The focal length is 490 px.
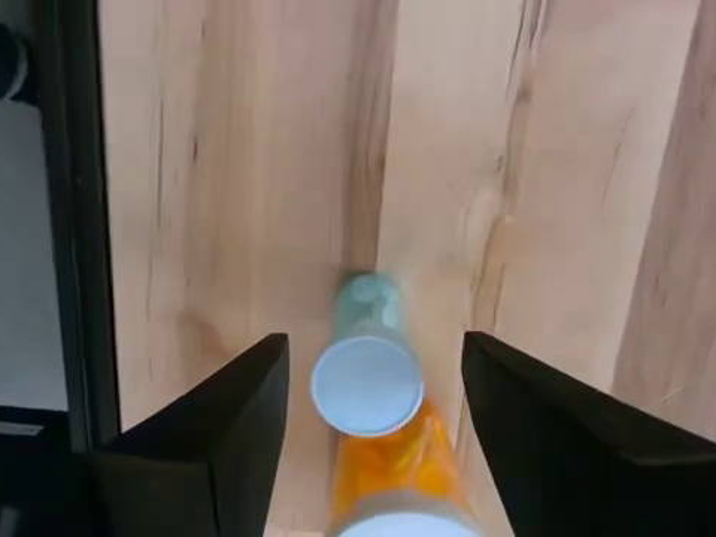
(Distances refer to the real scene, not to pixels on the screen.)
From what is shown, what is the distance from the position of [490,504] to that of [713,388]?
0.091 m

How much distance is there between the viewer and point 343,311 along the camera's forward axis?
0.163 metres

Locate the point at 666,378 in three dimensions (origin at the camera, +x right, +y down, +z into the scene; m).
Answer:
(0.109, 0.039, 0.175)

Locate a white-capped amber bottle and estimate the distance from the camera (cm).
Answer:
[372, 410], 12.9 cm

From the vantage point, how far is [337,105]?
0.156 m

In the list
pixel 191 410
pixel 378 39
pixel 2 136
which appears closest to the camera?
pixel 191 410

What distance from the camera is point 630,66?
0.149 m

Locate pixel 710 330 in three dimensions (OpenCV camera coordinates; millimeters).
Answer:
(121, 21, 170)

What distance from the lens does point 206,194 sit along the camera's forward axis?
0.165m

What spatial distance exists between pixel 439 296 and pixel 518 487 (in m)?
0.093

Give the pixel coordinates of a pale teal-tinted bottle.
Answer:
[367, 303]

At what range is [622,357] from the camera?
0.174 metres

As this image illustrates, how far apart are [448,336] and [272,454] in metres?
0.100

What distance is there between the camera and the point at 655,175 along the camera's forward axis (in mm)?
158

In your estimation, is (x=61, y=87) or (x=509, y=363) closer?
(x=509, y=363)

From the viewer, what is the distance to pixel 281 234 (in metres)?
0.168

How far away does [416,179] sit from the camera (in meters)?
0.161

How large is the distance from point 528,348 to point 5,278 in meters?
0.772

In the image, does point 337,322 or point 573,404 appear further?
point 337,322
